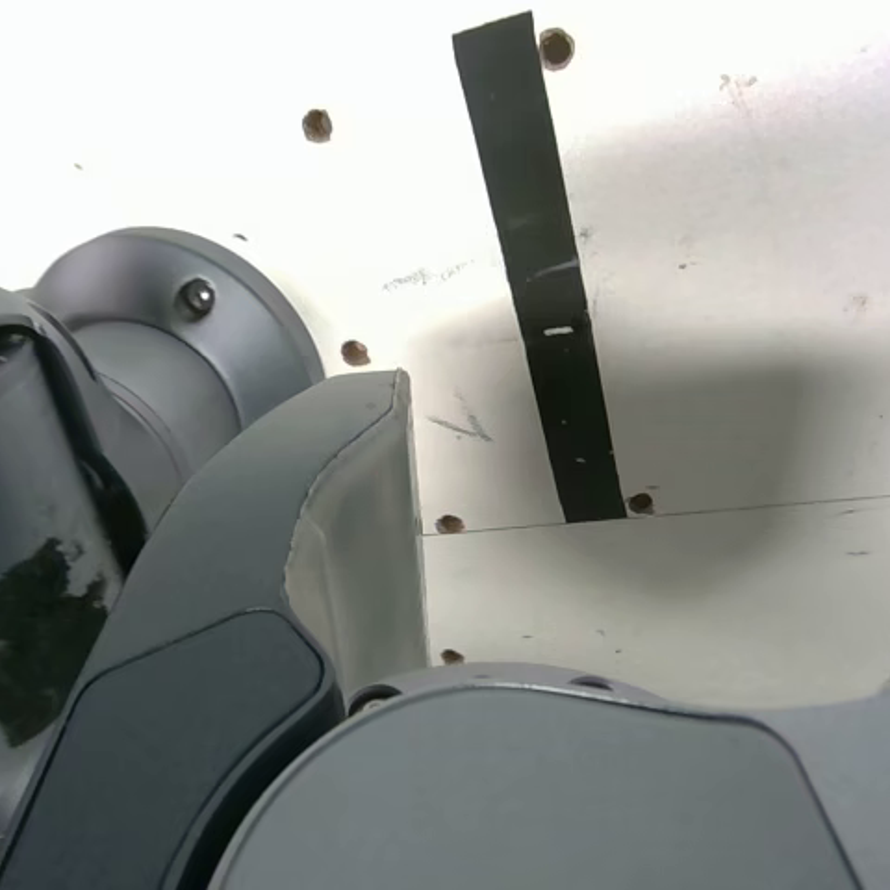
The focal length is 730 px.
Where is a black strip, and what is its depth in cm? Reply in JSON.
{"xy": [538, 280], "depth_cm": 20.3}
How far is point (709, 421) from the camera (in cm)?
21.3
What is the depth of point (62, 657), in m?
0.16
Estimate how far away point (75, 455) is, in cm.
15.7
